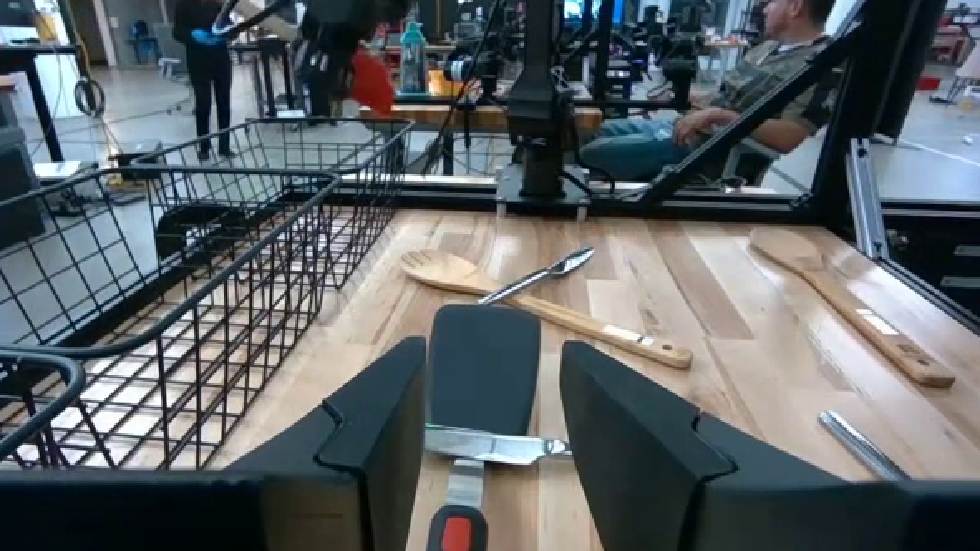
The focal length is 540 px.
The range from the camera to the silver utensil near [521, 284] is 463 mm.
Relative to the gripper, the wooden handle near [642, 346] is on the right.
To grasp the silver utensil near [521, 284], the jaws have to slide right.
